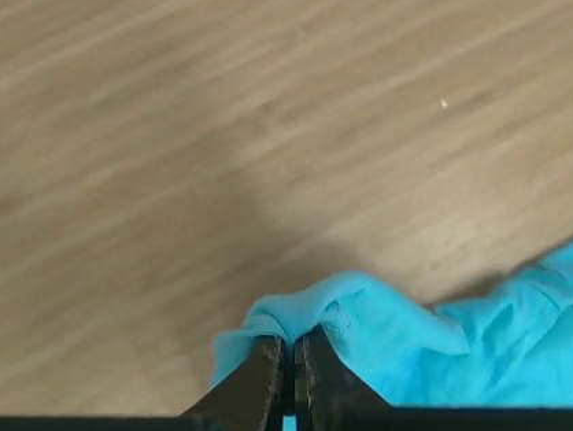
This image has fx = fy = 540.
How far from the camera would you say pixel (437, 154) is? Give it in centimetres. Round it.
=> 22 cm.
Estimate the real-world distance between pixel (141, 118) and pixel (440, 255). Give it in centimetres. Round it.
=> 13 cm.
Estimate how far from the lens pixel (431, 172) is. Give it in centimetres. Round it.
=> 22 cm.
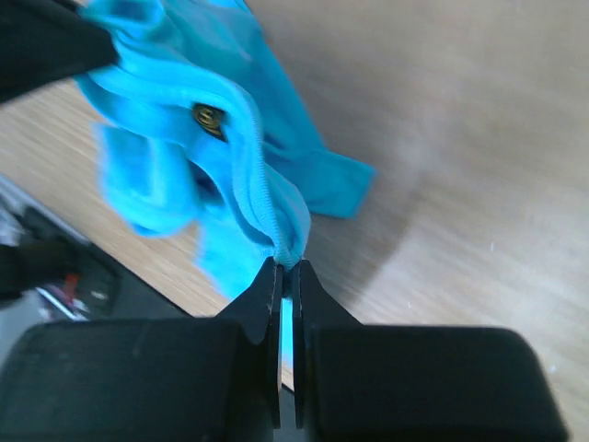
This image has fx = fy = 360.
How far from the camera would you say pixel (107, 22) is? Give it in centimetres. Round it.
=> 14 cm.
Estimate the real-world distance between pixel (59, 31) and pixel (266, 300). Give it in centimetres. Round it.
=> 13 cm.
Estimate how far from the lens pixel (266, 300) is. Give it in centimetres. Round it.
=> 10 cm.
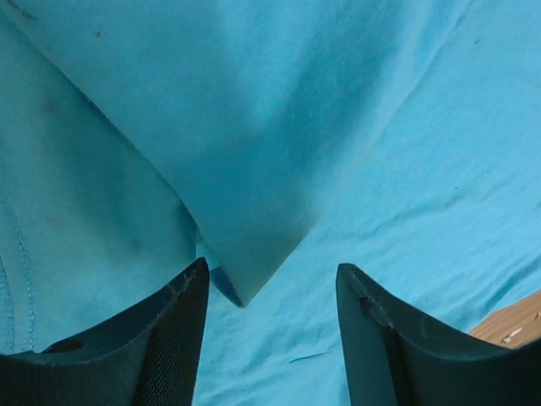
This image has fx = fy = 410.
How far from the camera would you say pixel (307, 315) is? Give it in centimetres. Round it.
=> 22 cm.
Estimate the real-world distance between pixel (518, 242) and pixel (115, 151). Give it in centimetres. Round it.
=> 28 cm.
Estimate how far from the lens pixel (518, 242) is. Give it in centimetres. Round it.
=> 29 cm.
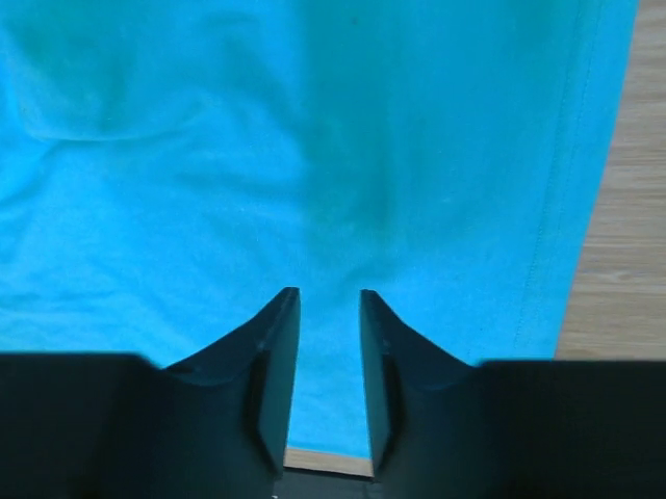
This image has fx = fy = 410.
How far from the camera would you say pixel (65, 435) is? Give it in centimetres. Round it.
=> 3 cm.
Estimate the real-world distance between pixel (372, 104) and pixel (608, 304). Give it in centimetres. Round it.
=> 14 cm.
Estimate how far from the lens pixel (31, 338) is. Give it in centimetres. Round it.
=> 26 cm.
